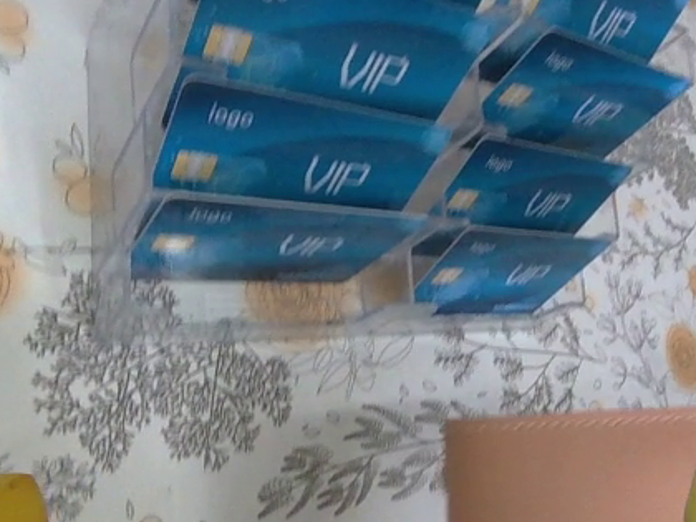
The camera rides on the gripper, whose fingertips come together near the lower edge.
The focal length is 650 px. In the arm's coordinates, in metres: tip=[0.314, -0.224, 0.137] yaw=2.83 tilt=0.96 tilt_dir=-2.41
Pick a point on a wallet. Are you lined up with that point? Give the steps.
Wallet: at (565, 501)
Going straight down, the gripper lands at: (122, 495)
Gap right in the image ≈ 0.076 m
Gap up in the image ≈ -0.002 m
Image right, in the arm's axes = (cos(yaw), sin(yaw)) = (cos(2.83), sin(2.83)) = (-0.952, 0.307)
Image up, in the arm's axes = (-sin(yaw), cos(yaw)) = (-0.307, -0.952)
Move = gap right × image right + gap up × image up = 0.076 × (-0.952, 0.307) + (-0.002) × (-0.307, -0.952) = (-0.072, 0.025) m
Goal = tip + move = (0.314, -0.224) + (-0.072, 0.025) = (0.242, -0.199) m
Length of the move = √((-0.072)² + 0.025²) = 0.076 m
Lined up (within 0.02 m)? 0.076 ≥ 0.02, so no
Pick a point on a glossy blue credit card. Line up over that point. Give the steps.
Glossy blue credit card: at (241, 138)
Going straight down, the gripper lands at: (122, 495)
Gap right in the image ≈ 0.003 m
Gap up in the image ≈ 0.088 m
Image right, in the arm's axes = (cos(yaw), sin(yaw)) = (cos(2.83), sin(2.83)) = (-0.952, 0.307)
Image up, in the arm's axes = (-sin(yaw), cos(yaw)) = (-0.307, -0.952)
Move = gap right × image right + gap up × image up = 0.003 × (-0.952, 0.307) + 0.088 × (-0.307, -0.952) = (-0.030, -0.083) m
Goal = tip + move = (0.314, -0.224) + (-0.030, -0.083) = (0.284, -0.307) m
Length of the move = √((-0.030)² + (-0.083)²) = 0.088 m
Already lined up (within 0.02 m)? 0.088 ≥ 0.02, so no
